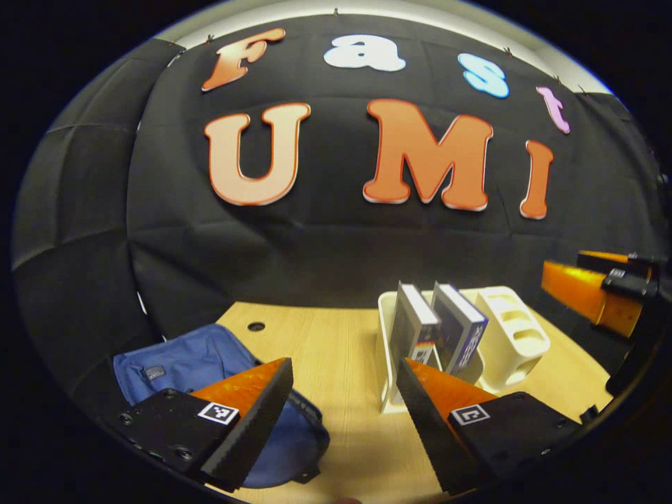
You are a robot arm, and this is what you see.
What's the camera depth reading for the tabletop located at (344, 350)?
53.2 centimetres
Can you estimate how far the point at (495, 264) is from the schoolbag located at (190, 364)?
88.5 centimetres
Give the depth of the schoolbag located at (190, 364) relative to the camera.
31.9 centimetres
Of the point at (411, 129) and the point at (299, 271), which one is farther from the camera?
The point at (299, 271)
Checking: how far is the tabletop located at (344, 350) from the point at (299, 271)?
30.0 centimetres
